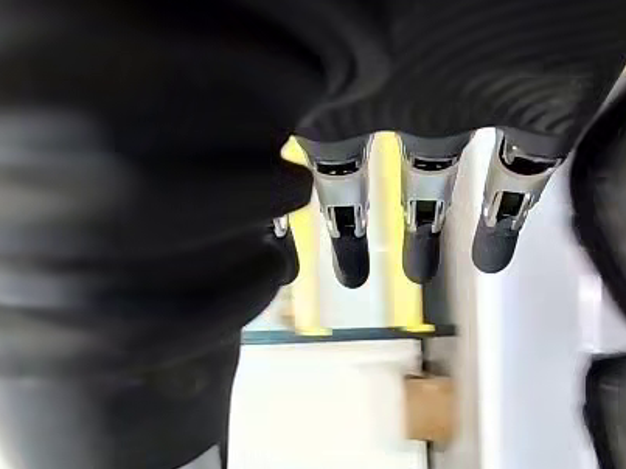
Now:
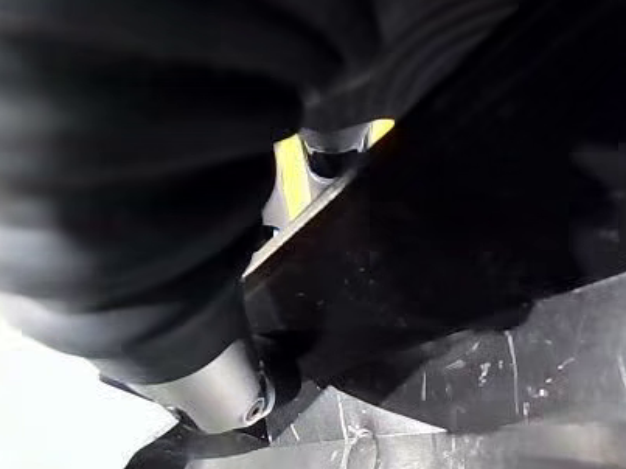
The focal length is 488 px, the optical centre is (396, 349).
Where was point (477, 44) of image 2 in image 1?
moved
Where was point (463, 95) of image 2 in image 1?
moved
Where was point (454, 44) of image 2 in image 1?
moved
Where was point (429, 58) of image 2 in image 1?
moved
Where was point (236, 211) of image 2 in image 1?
on the gripper
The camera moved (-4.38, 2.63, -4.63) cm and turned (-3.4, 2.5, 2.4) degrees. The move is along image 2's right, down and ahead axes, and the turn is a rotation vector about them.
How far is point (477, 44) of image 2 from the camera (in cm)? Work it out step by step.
In image 1: it moved, so can't triangulate
Estimated depth ~ 6.4 cm
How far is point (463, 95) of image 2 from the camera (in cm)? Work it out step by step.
In image 1: it moved, so can't triangulate
Estimated depth ~ 6.9 cm
